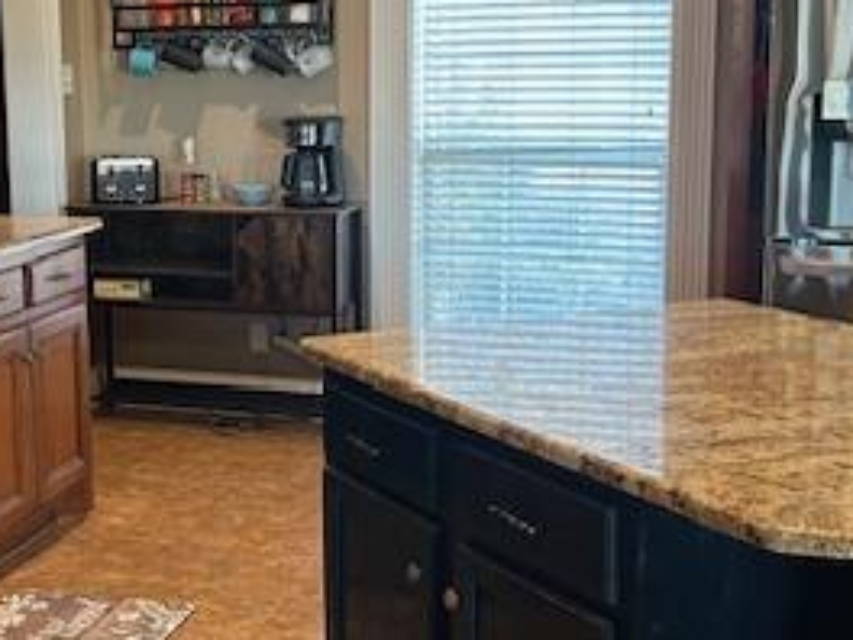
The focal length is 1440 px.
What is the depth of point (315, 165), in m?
5.145
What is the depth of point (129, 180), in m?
5.359
